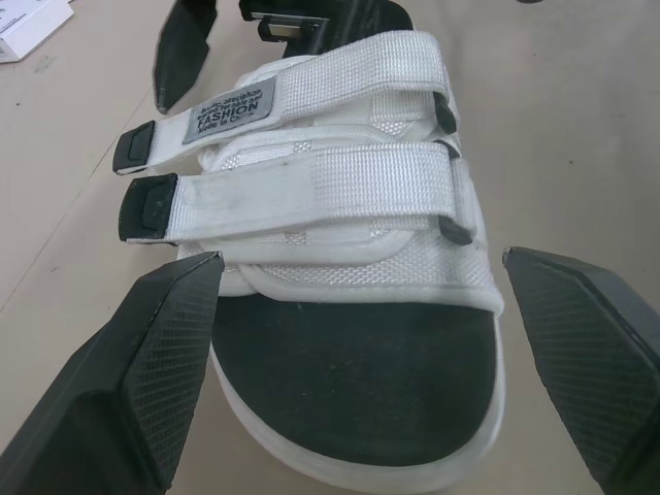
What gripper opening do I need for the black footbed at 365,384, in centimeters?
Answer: 3.9 centimeters
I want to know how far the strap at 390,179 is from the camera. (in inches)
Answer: 4.2 inches
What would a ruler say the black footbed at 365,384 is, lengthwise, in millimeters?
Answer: 71 millimeters
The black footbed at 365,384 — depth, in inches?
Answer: 4.1 inches
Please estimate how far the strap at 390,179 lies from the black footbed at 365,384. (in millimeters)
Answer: 53 millimeters
